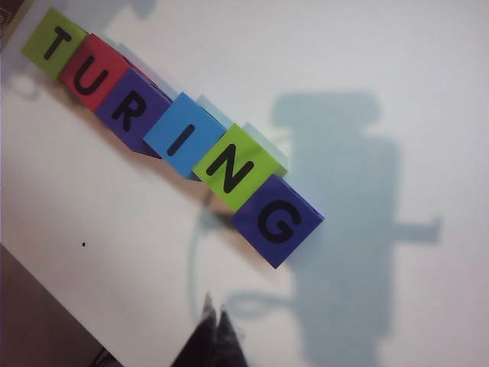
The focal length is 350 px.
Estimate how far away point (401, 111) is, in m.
0.288
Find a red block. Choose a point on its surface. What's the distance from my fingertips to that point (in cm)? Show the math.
Where the fingertips would meet: pixel (216, 317), depth ≈ 9.6 cm
Red block: pixel (95, 68), depth ≈ 29.8 cm
Ahead = object depth − fingertip depth = 29.8 − 9.6 = 20.2 cm
Right of the fingertips ≈ -12.2 cm
Down from the fingertips ≈ -13.4 cm
Total distance = √(ahead² + right² + down²) = √(20.2² + (-12.2)² + (-13.4)²) = 27.1 cm
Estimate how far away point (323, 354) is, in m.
0.289
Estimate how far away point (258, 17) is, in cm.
32.1
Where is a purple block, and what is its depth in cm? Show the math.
Pixel: (276, 219)
Edges: (251, 196), (300, 243)
Span in the image = √((300 − 251)² + (243 − 196)²) = 68 px
Real span ≈ 4.9 cm
Distance from the camera = focal length × real span ÷ span in the image = 350 × 4.9 ÷ 68 = 25.2 cm
